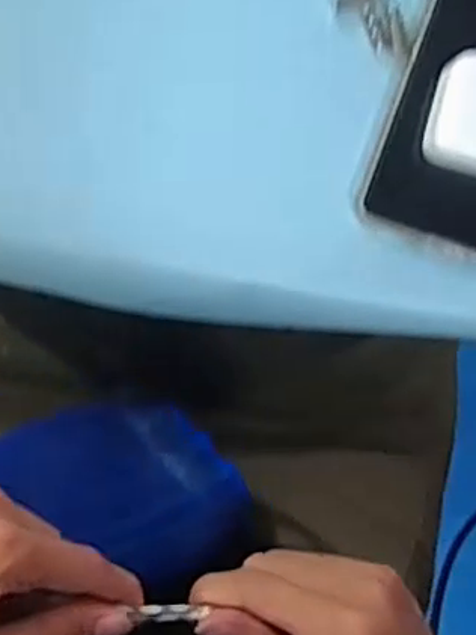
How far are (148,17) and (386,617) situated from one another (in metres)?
0.35

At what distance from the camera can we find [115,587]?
0.36 m

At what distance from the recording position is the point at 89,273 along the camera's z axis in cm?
56.7

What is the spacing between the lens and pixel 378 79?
0.48 metres

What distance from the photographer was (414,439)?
63.7cm

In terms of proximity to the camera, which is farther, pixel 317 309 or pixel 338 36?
pixel 317 309

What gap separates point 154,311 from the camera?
577 mm

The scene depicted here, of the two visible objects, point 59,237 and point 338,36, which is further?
point 59,237

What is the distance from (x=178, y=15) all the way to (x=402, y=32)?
12.7 cm

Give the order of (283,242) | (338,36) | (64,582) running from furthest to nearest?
1. (283,242)
2. (338,36)
3. (64,582)

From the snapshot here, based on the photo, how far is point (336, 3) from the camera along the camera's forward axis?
481 mm

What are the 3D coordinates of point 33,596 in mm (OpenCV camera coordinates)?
(-86, 117, 357)

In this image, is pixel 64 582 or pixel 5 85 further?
pixel 5 85

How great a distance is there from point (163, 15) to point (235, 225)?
0.424 ft

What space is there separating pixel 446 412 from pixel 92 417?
249mm

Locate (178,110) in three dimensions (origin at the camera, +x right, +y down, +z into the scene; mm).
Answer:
(-37, -124, 534)

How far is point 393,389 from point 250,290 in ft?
0.50

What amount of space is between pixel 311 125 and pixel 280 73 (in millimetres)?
34

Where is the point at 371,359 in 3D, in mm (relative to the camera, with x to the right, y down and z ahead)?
(96, 31, 652)

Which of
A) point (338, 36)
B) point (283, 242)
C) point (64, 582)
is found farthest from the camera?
point (283, 242)

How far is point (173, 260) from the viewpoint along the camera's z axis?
56.2 cm

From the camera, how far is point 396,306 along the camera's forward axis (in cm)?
52.4

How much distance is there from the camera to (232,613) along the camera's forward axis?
375 millimetres
